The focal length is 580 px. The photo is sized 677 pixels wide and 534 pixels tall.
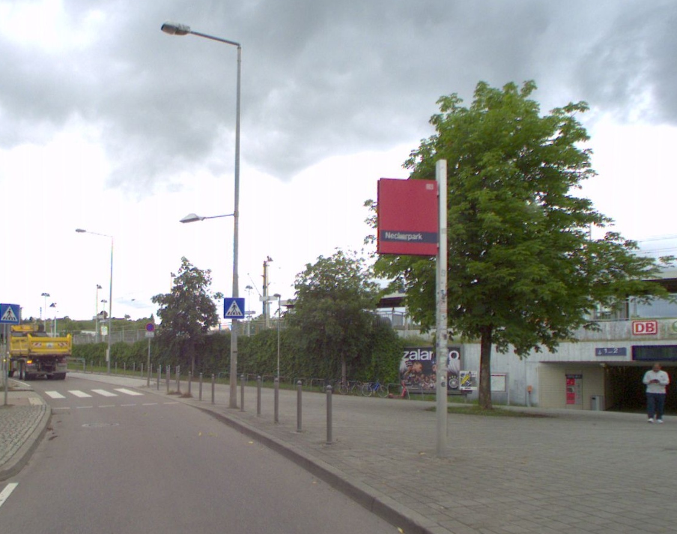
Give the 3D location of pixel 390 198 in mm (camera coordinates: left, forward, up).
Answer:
(-577, 8471, 878)

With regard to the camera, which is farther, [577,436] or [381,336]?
[381,336]

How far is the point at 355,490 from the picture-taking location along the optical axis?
20.2 ft

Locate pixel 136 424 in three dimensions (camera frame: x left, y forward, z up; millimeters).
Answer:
(4475, 12062, -3416)

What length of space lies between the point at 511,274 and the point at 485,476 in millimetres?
12799

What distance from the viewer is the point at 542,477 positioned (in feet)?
22.6

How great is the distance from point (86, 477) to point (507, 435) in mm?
7923

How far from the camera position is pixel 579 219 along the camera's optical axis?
76.1 feet

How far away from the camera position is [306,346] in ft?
133

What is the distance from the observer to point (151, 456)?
26.7 feet

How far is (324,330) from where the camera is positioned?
36.8m

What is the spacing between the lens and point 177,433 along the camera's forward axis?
35.2 ft

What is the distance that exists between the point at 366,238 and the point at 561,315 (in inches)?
266

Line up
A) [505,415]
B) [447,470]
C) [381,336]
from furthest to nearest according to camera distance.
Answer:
1. [381,336]
2. [505,415]
3. [447,470]

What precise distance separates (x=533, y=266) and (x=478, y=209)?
11.5ft

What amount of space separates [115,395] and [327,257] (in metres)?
20.5

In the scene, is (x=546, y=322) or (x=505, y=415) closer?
(x=505, y=415)

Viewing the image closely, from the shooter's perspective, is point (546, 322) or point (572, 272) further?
point (546, 322)

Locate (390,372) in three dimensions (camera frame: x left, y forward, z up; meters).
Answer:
(-2.89, 37.56, -6.46)

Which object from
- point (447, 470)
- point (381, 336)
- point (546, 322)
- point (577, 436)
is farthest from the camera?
point (381, 336)

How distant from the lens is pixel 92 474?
263 inches

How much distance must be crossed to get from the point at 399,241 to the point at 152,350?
4284 cm

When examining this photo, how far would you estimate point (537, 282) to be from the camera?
21.2 m
